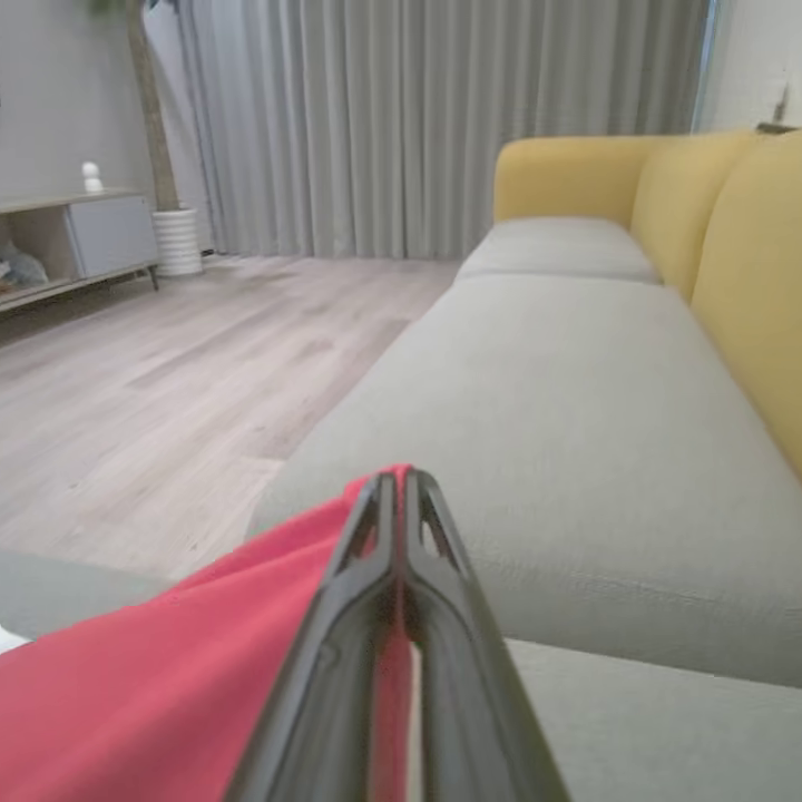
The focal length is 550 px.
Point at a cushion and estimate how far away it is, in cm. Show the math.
Location: (558, 252)
Opposite edges: (477, 246), (640, 250)
Size in the image = √((640 − 477)² + (250 − 246)²) = 163 px
Physical size ≈ 50.9 cm
Distance from the camera = focal length × physical size / size in the image = 550 × 50.9 / 163 = 171.7 cm
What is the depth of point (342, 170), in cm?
336.0
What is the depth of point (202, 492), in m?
1.177
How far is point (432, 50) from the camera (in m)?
2.956
